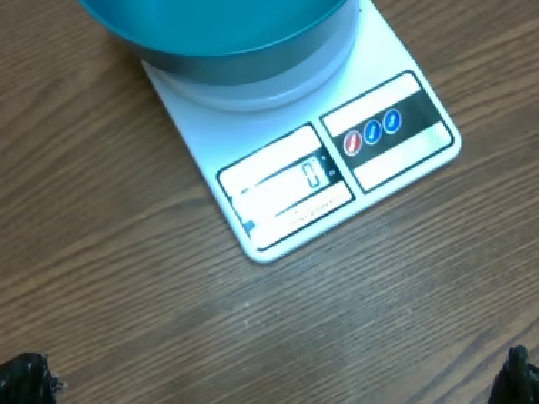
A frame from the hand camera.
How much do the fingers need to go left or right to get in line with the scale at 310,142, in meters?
0.020 meters to the right
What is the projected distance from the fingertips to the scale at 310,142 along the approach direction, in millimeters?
204 millimeters
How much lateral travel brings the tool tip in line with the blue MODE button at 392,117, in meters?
0.071 meters to the right
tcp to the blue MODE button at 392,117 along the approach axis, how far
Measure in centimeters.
21.4 centimeters
